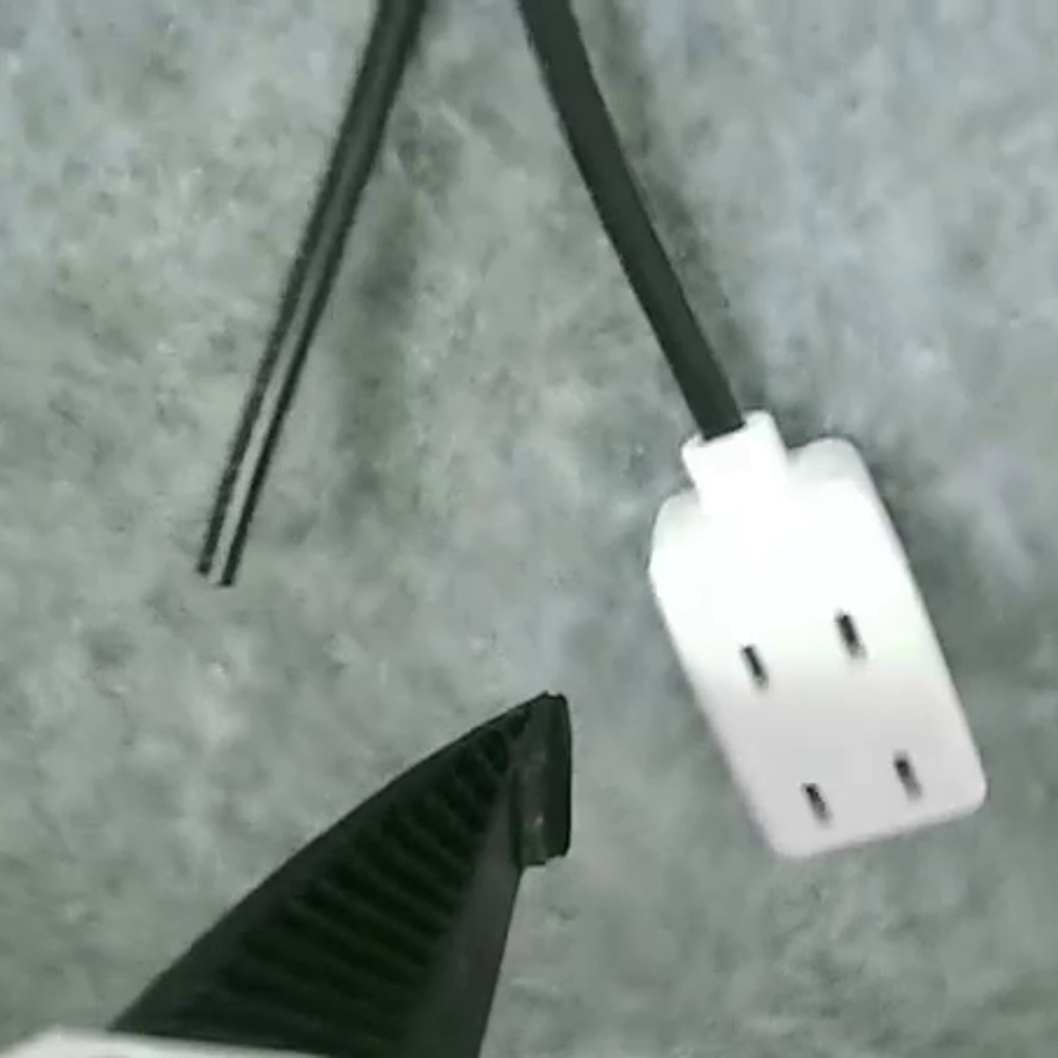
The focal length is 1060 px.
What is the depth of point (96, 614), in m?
0.152
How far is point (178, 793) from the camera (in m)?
0.167
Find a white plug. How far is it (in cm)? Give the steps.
Location: (788, 595)
Endpoints: (690, 679), (916, 592)
Size in the image = √((916 − 690)² + (679 − 592)²) = 242 px
Physical size ≈ 3.1 cm
Depth = focal length × physical size / size in the image = 1060 × 3.1 / 242 = 13.6 cm
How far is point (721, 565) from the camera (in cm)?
13.1
